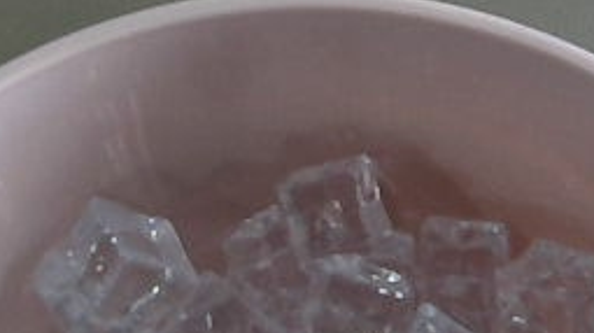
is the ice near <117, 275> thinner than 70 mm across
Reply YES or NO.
YES.
